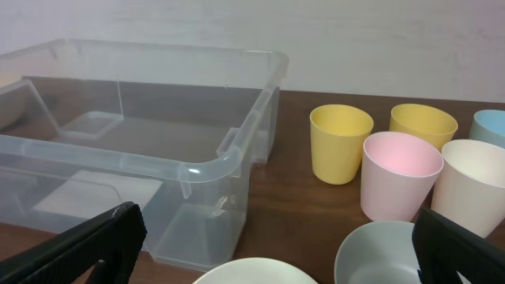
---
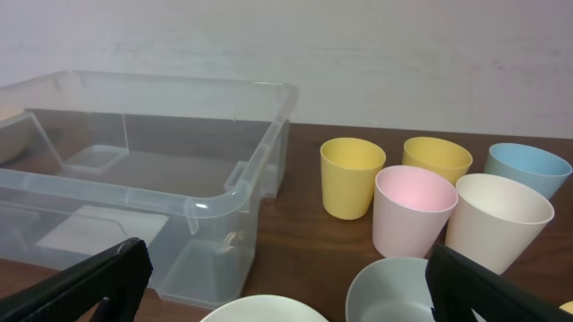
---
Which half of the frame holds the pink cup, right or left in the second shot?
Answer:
right
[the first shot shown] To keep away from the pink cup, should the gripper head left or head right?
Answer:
left
